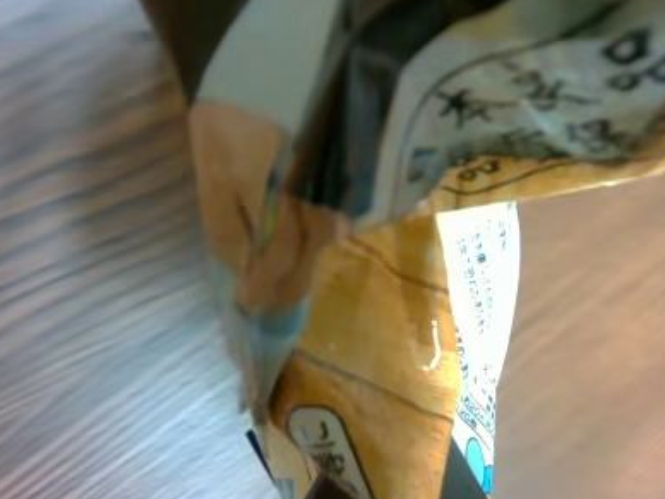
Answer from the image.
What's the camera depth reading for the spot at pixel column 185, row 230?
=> 19.6 centimeters
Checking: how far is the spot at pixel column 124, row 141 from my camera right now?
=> 18.1 centimeters
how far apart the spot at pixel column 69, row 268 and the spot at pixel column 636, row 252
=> 25.7 centimeters
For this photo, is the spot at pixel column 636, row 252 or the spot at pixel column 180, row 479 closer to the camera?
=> The spot at pixel column 180, row 479
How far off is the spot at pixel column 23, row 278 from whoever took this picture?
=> 18.5 centimeters
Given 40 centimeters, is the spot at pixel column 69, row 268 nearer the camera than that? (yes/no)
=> Yes
